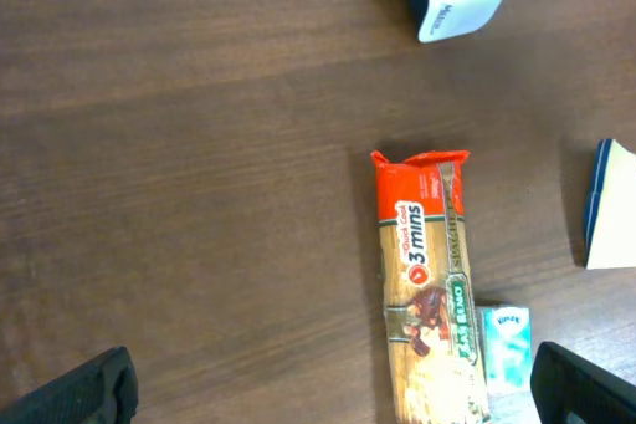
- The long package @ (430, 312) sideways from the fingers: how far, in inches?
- 3.2 in to the right, approximately.
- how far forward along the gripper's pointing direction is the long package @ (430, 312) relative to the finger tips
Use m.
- About 0.212 m, forward only.
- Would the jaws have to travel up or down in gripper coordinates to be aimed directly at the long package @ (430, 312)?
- Move down.
